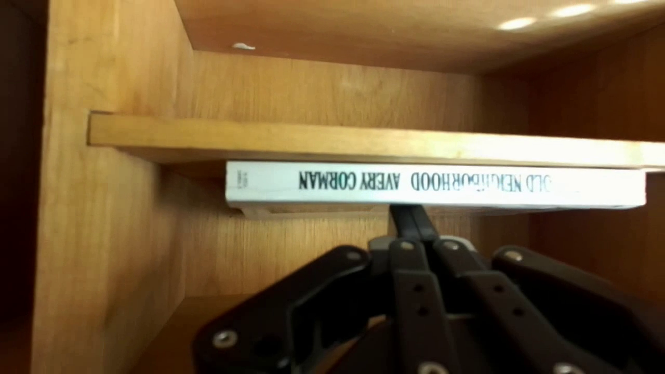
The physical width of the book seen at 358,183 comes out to 15 mm.
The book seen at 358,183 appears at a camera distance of 138 mm.
